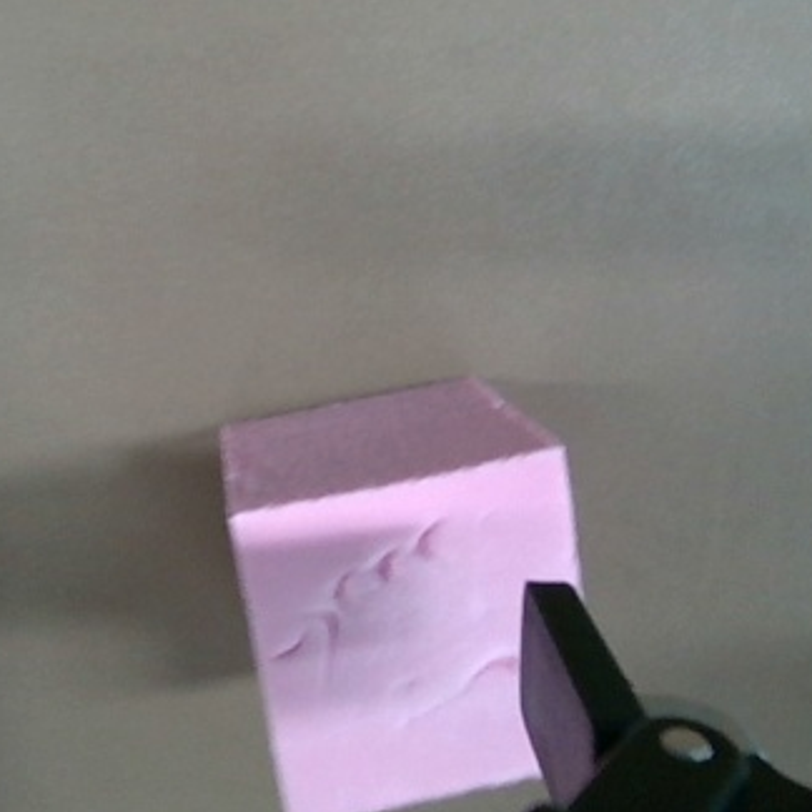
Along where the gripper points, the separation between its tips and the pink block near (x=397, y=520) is 0.8 cm.
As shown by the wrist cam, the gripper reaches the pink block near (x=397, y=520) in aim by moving up.
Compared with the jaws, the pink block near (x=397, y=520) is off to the right.
